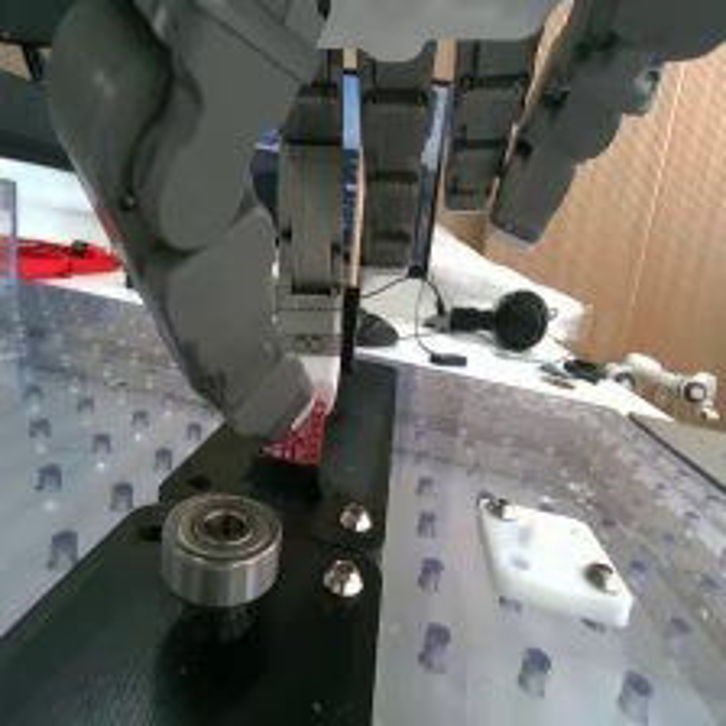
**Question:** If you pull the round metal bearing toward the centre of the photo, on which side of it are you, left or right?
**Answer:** right

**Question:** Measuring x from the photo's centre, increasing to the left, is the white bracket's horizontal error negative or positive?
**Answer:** negative

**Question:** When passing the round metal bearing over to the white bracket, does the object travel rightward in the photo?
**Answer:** yes

